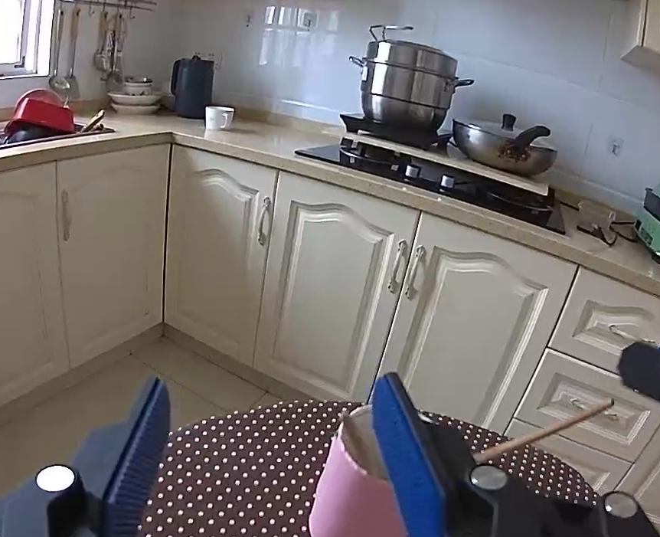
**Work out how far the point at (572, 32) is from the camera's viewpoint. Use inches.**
Roughly 50.8 in

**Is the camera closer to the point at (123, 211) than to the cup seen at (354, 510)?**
No

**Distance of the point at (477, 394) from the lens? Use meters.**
Roughly 1.210 m

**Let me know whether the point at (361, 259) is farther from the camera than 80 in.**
No

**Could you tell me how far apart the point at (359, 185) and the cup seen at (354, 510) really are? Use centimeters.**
Roughly 97.3 cm

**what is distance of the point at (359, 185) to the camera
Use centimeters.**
Roughly 119.1 cm

